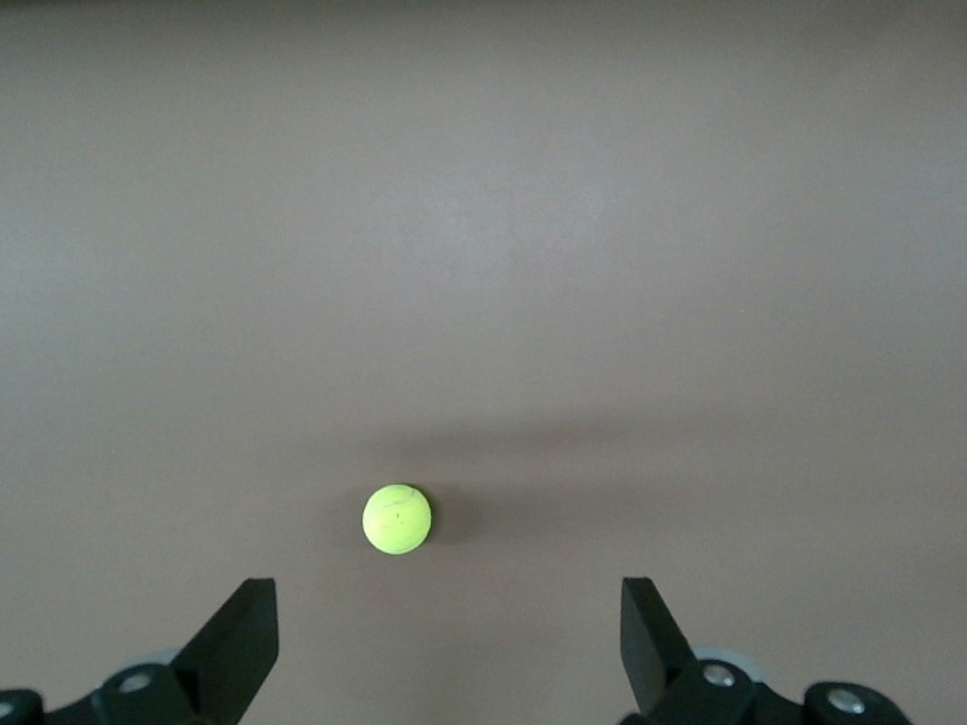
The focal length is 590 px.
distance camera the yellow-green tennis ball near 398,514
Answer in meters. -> 0.554 m.
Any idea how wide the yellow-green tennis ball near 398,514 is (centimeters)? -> 6.5 cm.
